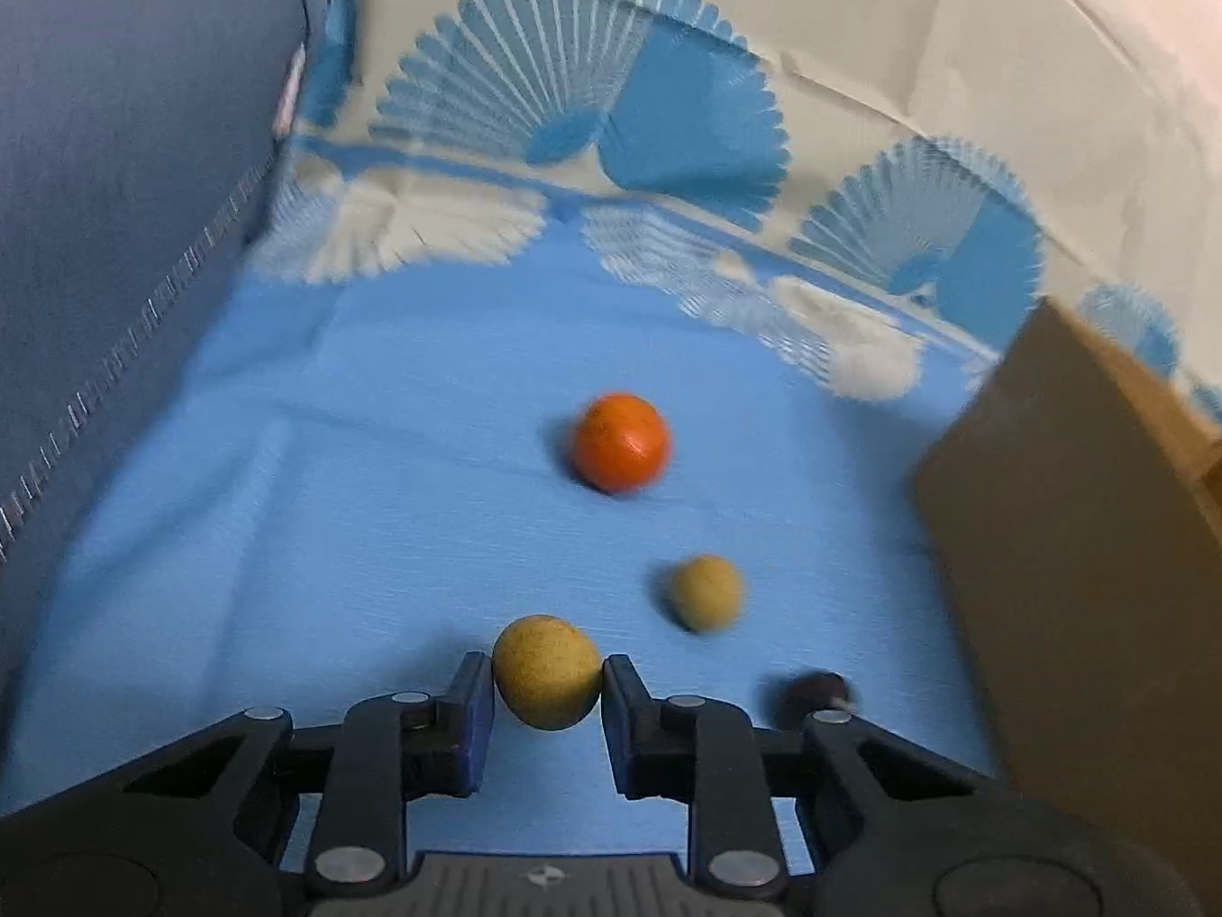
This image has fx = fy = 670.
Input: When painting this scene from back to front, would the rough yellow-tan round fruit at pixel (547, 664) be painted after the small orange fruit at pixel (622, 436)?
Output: yes
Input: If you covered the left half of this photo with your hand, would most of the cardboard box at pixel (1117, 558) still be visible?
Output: yes
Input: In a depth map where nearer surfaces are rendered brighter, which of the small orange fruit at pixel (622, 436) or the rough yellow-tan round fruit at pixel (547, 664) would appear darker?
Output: the small orange fruit
